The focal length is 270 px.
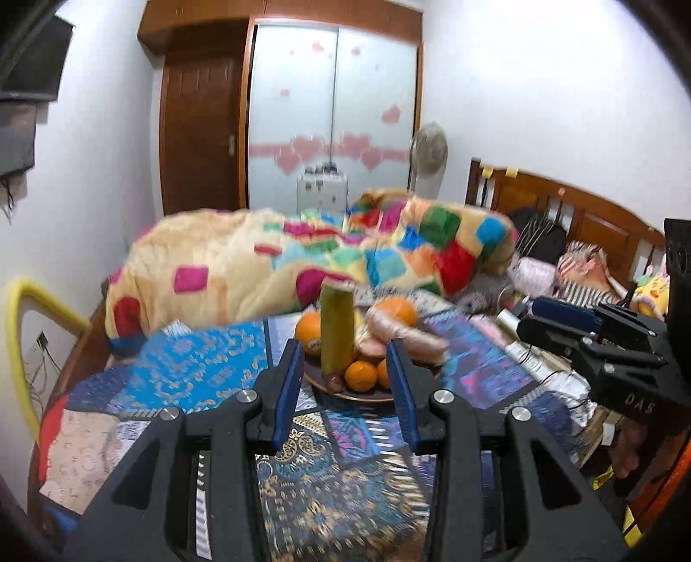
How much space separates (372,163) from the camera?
7.093ft

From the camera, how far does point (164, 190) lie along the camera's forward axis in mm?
2163

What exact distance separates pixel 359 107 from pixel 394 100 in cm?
34.6

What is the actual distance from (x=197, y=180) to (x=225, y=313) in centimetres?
237.4

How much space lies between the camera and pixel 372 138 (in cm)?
205.9

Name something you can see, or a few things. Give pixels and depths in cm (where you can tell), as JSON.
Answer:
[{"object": "crumpled multicoloured blanket", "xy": [302, 255], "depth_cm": 65.4}, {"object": "large orange", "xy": [308, 331], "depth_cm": 31.0}, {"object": "patchwork bedcover", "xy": [194, 368], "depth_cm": 29.7}, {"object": "wooden headboard", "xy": [574, 212]}, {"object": "standing fan", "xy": [428, 151], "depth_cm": 172.4}, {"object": "tall yellow-green cylinder", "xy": [336, 328], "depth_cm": 27.0}]

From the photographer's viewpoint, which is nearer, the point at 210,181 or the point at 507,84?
the point at 507,84

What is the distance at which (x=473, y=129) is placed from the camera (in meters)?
1.53

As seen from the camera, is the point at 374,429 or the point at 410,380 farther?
the point at 374,429

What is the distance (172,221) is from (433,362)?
0.86m

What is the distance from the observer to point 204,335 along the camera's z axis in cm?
35.7

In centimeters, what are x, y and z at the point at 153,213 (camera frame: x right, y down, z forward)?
(-201.3, -67.9, 218.5)

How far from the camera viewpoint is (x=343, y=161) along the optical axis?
82.24 inches

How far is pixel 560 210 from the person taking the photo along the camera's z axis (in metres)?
1.05

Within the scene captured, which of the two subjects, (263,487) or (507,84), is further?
(507,84)

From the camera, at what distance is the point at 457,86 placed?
1529mm

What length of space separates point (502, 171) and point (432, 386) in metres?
1.74

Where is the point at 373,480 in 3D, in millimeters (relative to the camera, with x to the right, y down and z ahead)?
(23, 176, 181)
